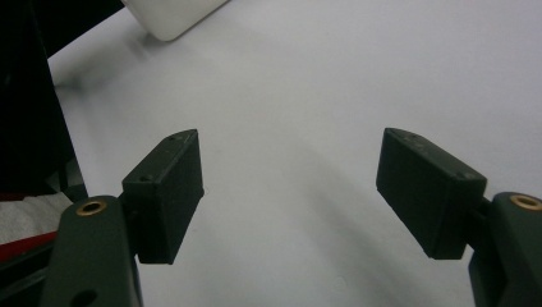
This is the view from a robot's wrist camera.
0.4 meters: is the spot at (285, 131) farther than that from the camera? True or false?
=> false
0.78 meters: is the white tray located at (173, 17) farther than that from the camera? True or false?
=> false
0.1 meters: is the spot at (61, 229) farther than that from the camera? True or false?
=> false
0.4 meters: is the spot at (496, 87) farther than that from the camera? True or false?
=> false
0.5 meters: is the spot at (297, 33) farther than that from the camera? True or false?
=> false
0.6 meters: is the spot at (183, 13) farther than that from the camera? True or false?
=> false
